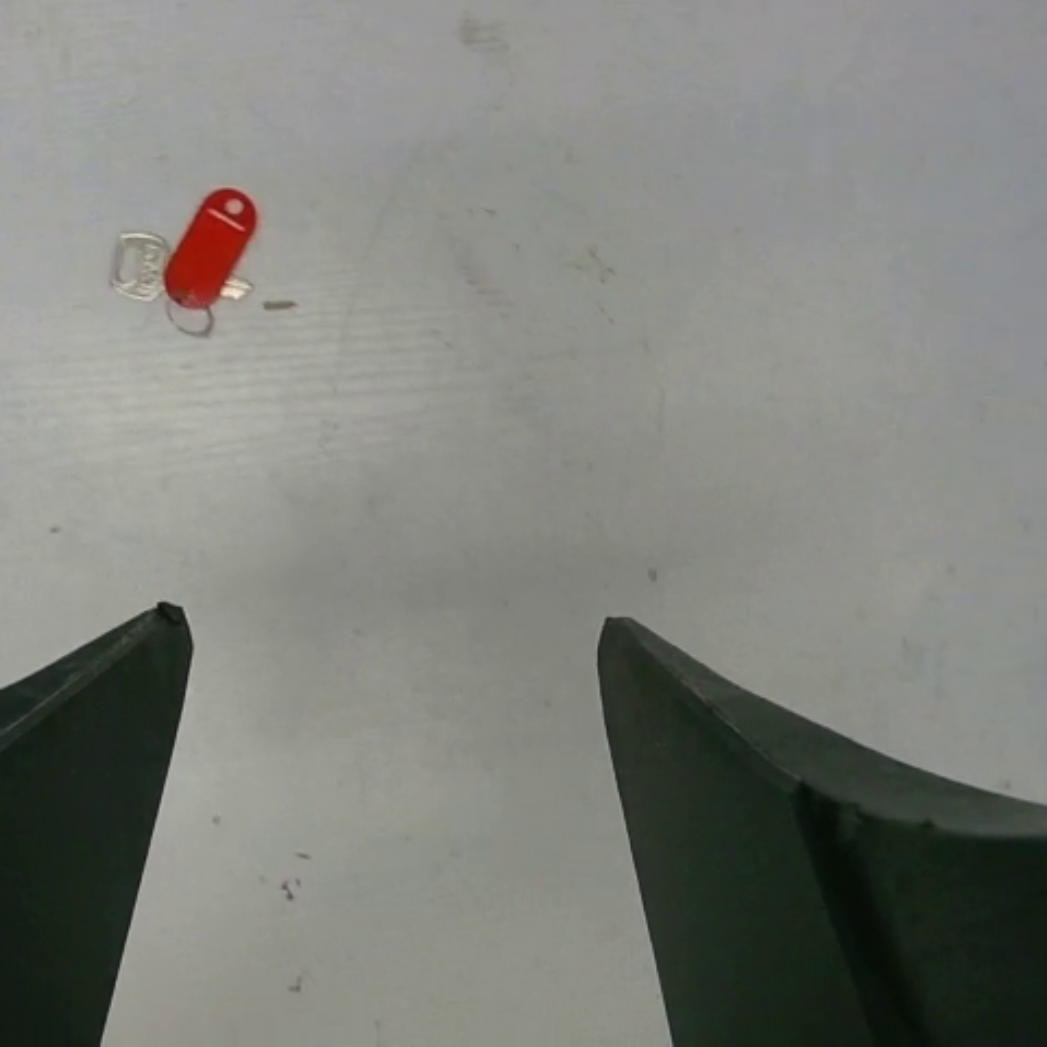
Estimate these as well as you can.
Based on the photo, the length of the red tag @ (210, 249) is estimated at 4.9 centimetres.
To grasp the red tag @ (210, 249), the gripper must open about 2.1 centimetres.
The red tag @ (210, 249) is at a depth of 32.9 centimetres.
